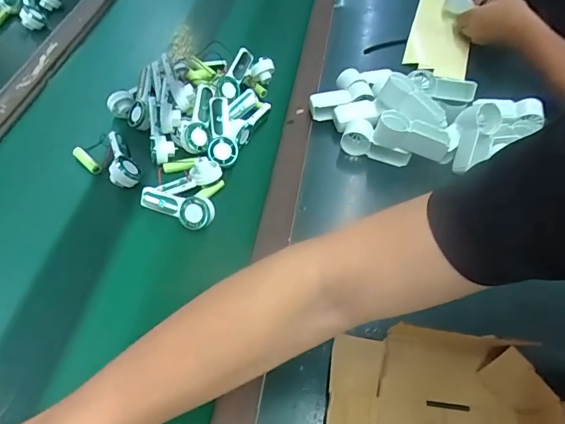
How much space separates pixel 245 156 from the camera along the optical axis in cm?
60.8

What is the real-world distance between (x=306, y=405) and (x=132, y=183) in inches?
13.61

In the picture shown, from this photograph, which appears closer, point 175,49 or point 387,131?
point 387,131

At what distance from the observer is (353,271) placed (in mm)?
300

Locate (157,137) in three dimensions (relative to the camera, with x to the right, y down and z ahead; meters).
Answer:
(-0.168, -0.100, 0.594)

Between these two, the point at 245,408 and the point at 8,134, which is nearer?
the point at 245,408

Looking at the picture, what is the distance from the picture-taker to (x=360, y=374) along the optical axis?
1.331ft

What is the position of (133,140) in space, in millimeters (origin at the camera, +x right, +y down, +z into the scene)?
(-221, -106, 652)

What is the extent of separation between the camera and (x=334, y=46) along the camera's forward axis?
0.85 meters

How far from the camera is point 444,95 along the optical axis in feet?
1.94

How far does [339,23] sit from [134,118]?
0.41 metres

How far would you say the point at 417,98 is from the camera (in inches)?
22.10

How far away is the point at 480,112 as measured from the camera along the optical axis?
56.9cm

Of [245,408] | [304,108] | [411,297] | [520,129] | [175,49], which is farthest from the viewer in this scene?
[175,49]

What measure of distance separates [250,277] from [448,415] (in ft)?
0.77

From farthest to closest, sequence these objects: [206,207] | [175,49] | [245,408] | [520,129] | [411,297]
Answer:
[175,49]
[520,129]
[206,207]
[245,408]
[411,297]

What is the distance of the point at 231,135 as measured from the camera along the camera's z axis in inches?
23.47

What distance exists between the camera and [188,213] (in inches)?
20.52

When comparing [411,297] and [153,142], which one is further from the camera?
[153,142]

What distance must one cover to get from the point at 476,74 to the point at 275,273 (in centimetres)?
56.4

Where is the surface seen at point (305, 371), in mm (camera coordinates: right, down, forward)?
(21, 151, 412)

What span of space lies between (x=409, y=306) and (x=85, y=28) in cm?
104.7

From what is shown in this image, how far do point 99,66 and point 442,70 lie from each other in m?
0.85
